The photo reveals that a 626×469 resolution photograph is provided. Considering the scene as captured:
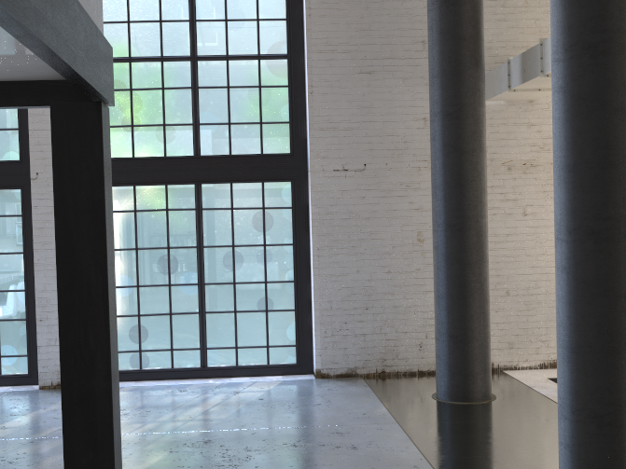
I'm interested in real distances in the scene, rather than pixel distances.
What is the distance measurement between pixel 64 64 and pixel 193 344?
7.60 meters

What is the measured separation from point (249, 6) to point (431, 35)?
239 cm

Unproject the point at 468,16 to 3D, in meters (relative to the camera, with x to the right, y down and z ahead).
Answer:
(1.44, -2.02, 7.76)

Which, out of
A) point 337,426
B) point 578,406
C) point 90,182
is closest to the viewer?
point 90,182

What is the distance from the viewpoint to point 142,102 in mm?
9209

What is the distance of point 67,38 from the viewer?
76.7 inches

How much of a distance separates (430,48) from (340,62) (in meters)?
1.41

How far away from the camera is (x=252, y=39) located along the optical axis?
30.5 feet

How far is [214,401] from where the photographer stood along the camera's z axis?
8121 mm

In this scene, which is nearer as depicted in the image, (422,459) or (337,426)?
(422,459)

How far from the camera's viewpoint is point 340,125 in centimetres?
910

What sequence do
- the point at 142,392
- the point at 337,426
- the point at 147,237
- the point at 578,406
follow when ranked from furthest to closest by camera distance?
the point at 147,237 → the point at 142,392 → the point at 337,426 → the point at 578,406

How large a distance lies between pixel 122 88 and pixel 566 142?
5.74 meters

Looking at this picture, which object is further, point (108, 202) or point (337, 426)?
point (337, 426)

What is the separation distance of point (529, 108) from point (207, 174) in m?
3.65

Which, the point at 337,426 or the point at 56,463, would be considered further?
the point at 337,426

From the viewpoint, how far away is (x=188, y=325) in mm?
9314

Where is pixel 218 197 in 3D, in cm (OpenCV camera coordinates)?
(-107, -42, 931)

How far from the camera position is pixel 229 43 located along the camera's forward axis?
366 inches

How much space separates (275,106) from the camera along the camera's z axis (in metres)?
9.35

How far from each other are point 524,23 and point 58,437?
256 inches

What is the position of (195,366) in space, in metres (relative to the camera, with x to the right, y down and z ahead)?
(-1.34, 1.50, 9.33)

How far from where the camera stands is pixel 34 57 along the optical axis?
7.43 ft
